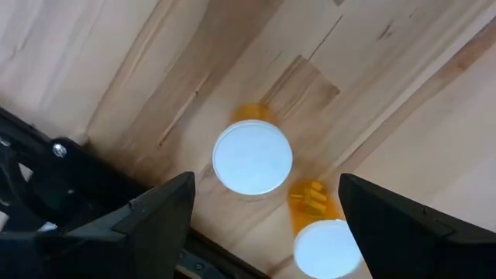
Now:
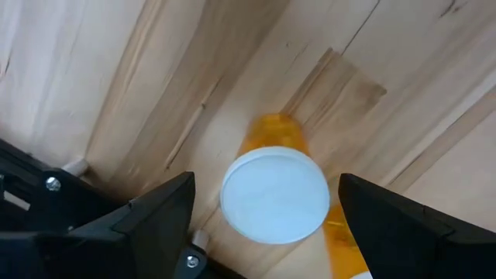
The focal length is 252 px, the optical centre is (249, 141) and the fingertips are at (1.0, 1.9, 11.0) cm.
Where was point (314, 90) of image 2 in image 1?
[285, 86]
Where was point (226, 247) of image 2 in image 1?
[207, 218]
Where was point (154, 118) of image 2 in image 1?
[153, 100]
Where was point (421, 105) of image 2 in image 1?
[365, 104]
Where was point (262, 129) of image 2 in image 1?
[243, 114]
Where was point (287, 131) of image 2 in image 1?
[263, 117]
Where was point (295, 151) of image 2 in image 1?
[271, 125]
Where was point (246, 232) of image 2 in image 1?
[229, 187]
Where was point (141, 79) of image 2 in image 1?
[147, 65]
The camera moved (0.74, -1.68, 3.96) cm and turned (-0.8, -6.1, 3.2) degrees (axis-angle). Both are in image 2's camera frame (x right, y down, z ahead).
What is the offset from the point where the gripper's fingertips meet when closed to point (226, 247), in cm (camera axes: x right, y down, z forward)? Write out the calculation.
Match in image 1: (207, 218)
Lens distortion: small
Without the rotation = (207, 218) rotated by (0.8, 6.1, -3.2) degrees = (238, 215)
Shift in y = 215 − 247 = -32 px
Pixels from centre = 215 − 141 = 74 px
Depth = (focal length × move down − pixels from centre × move ahead) / shift = (252 × (-1.68) − 74 × 3.96) / (-32) = (-423.36 − 293.04) / (-32) = -716.4 / (-32) = 22.4 cm
Right of the camera = (x − centre x) × depth / focal length = (226 − 249) × 22.4 / 252 = -2.0 cm
Down from the camera = (y − centre y) × depth / focal length = (247 − 141) × 22.4 / 252 = 9.4 cm
From the fingertips = (right, down, depth) − fingertips = (-2.0, 9.4, 22.4) − (1.0, 1.9, 11.0) = (-3.0, 7.5, 11.4) cm
If I closed now, would that point be between the fingertips? no
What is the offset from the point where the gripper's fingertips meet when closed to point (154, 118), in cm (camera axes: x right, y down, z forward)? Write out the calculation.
Match in image 1: (153, 100)
Lens distortion: small
Without the rotation = (153, 100) rotated by (0.8, 6.1, -3.2) degrees = (180, 102)
Shift in x = 180 − 154 = 26 px
Pixels from centre = 180 − 249 = -69 px
Depth = (focal length × move right − pixels from centre × move ahead) / shift = (252 × 0.74 − (-69) × 3.96) / 26 = (186.48 − (-273.24)) / 26 = 459.72 / 26 = 17.7 cm
Right of the camera = (x − centre x) × depth / focal length = (154 − 249) × 17.7 / 252 = -6.7 cm
Down from the camera = (y − centre y) × depth / focal length = (118 − 141) × 17.7 / 252 = -1.6 cm
From the fingertips = (right, down, depth) − fingertips = (-6.7, -1.6, 17.7) − (1.0, 1.9, 11.0) = (-7.7, -3.5, 6.7) cm
If I closed now, would that point be between the fingertips? no
